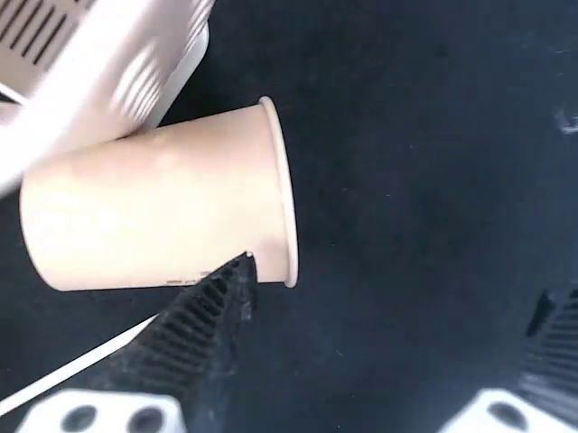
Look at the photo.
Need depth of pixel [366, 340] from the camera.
23.0 centimetres.
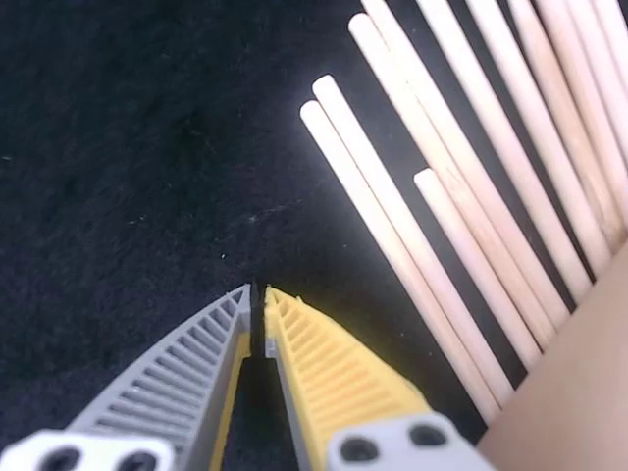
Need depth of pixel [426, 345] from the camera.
12.5 centimetres.
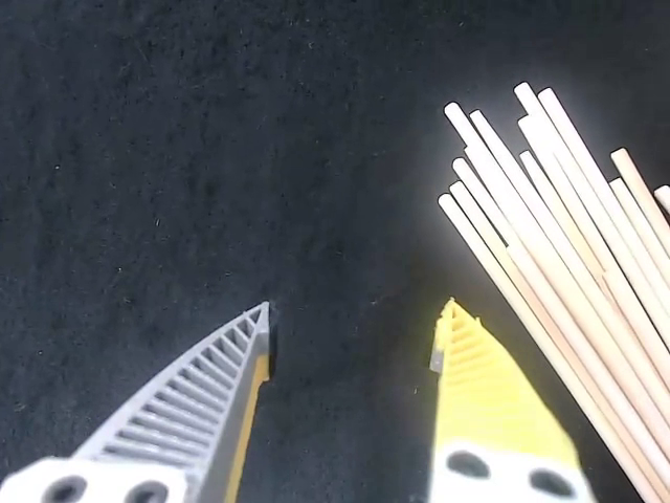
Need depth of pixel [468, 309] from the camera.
20.0 centimetres.
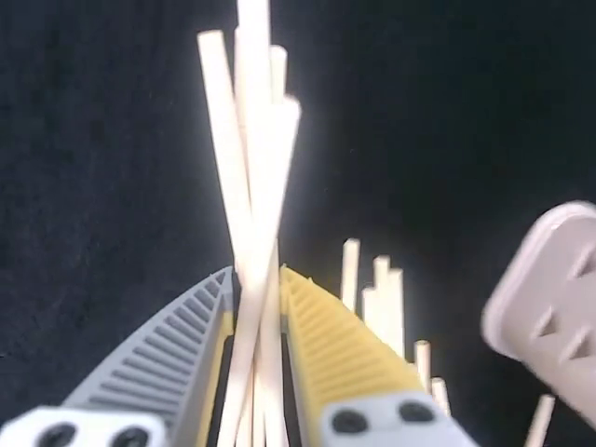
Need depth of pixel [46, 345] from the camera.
17.6 centimetres.
